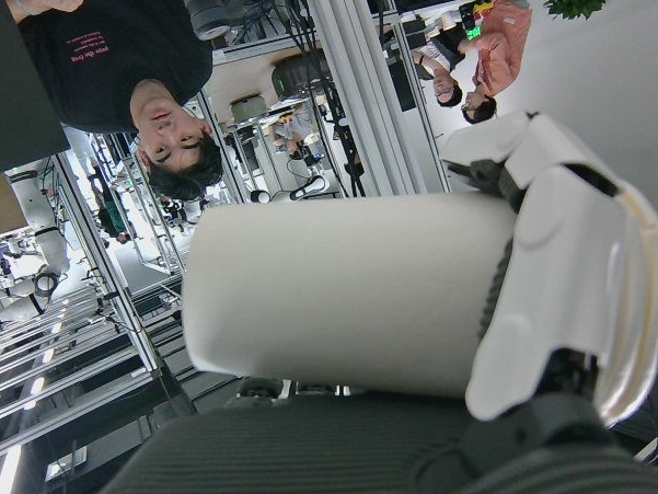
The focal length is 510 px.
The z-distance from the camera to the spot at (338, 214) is 5 inches.
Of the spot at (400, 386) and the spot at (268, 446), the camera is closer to the spot at (268, 446).
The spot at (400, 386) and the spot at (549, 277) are 2 inches apart.
